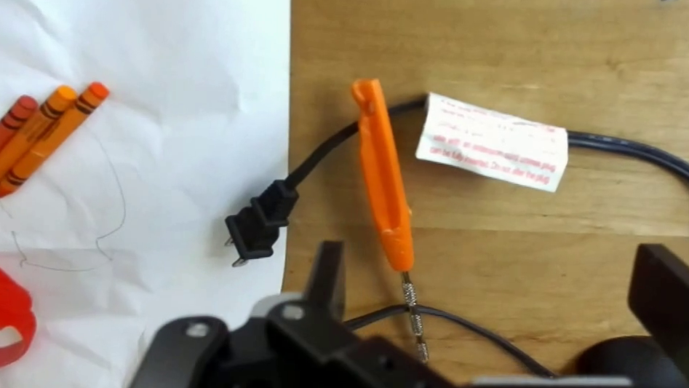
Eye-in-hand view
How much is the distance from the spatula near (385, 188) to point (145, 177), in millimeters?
119 millimeters
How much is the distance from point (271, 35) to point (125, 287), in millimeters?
175 millimeters
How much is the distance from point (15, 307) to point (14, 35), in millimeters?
153 millimeters
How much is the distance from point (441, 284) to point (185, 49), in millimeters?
182 millimeters
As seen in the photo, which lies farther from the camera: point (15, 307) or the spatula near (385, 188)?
point (15, 307)
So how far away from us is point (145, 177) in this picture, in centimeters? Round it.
27 centimeters
